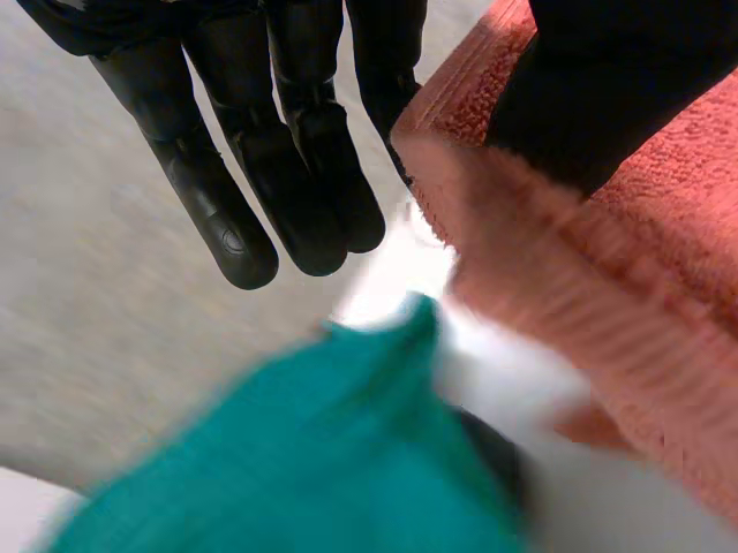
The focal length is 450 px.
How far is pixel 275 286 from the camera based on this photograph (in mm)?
579

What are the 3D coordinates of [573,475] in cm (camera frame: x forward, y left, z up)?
(23.3, -10.5, -10.1)

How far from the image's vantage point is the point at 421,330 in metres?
0.30

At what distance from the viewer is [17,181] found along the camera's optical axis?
46.3 centimetres

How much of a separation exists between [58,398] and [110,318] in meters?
0.10

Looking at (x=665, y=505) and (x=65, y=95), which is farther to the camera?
(x=65, y=95)

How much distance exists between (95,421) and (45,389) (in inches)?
2.45

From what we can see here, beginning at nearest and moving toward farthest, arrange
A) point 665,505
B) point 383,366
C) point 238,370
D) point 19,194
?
point 665,505 < point 383,366 < point 19,194 < point 238,370

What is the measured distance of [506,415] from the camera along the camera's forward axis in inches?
11.31

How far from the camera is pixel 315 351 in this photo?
0.28 meters

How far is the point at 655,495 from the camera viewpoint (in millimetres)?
199

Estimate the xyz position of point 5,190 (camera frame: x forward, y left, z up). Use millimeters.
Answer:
(459, 374, 92)

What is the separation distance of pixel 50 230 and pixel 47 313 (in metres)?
0.09

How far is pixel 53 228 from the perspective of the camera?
47.9 cm

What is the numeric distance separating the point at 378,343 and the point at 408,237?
293mm

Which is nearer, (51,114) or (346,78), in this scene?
(51,114)

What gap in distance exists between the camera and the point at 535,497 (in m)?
0.24

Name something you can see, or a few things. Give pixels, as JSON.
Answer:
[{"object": "orange towel", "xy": [622, 301]}]
